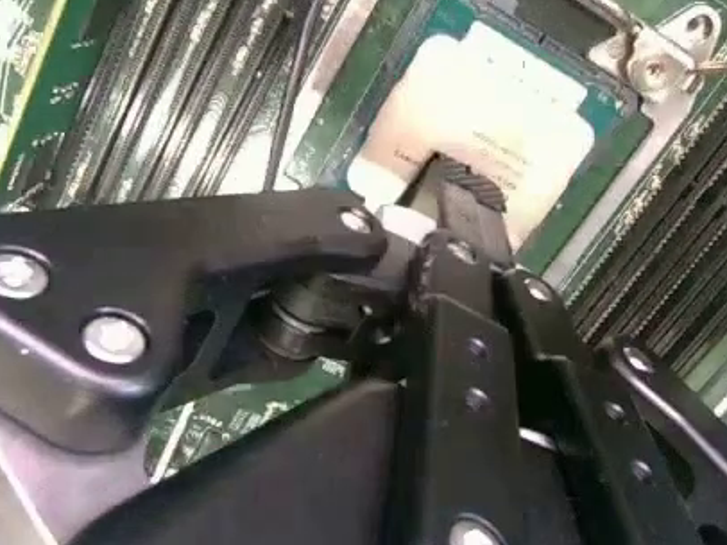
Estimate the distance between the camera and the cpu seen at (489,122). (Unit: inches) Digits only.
5.8
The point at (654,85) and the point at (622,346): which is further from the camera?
point at (654,85)
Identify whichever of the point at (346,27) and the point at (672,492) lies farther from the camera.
point at (346,27)
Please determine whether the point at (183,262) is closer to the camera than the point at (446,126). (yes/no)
yes
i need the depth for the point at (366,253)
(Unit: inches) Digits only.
4.4
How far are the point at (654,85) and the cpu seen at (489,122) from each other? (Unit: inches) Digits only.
1.5
